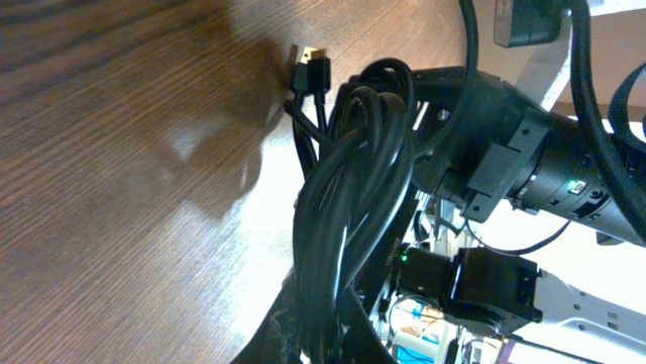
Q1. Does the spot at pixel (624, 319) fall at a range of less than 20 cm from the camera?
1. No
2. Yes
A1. 1.

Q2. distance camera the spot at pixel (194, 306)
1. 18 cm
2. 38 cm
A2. 1.

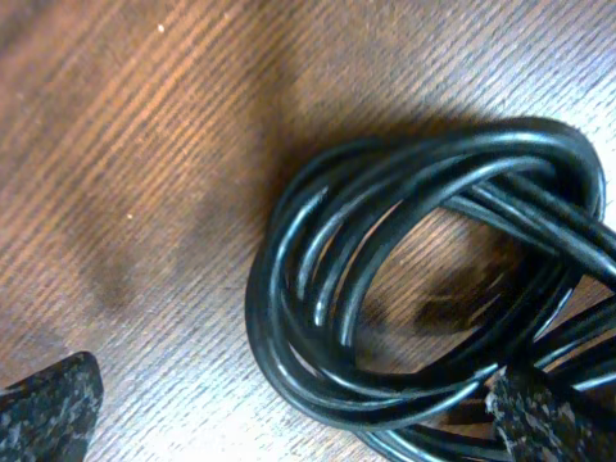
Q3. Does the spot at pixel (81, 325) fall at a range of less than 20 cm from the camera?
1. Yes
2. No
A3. 1.

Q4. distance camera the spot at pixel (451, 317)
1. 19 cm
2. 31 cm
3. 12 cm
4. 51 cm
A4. 3.

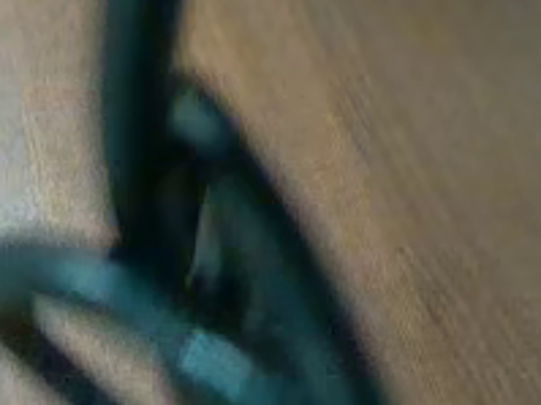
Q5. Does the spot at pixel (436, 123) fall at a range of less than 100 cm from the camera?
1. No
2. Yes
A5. 2.

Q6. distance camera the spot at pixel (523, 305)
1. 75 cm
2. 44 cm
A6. 2.

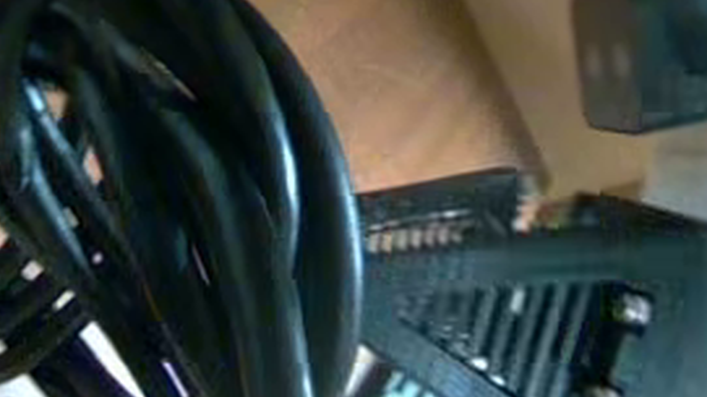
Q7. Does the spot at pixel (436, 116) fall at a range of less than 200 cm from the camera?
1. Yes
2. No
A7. 1.

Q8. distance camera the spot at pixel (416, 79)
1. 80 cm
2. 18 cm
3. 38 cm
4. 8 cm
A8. 1.

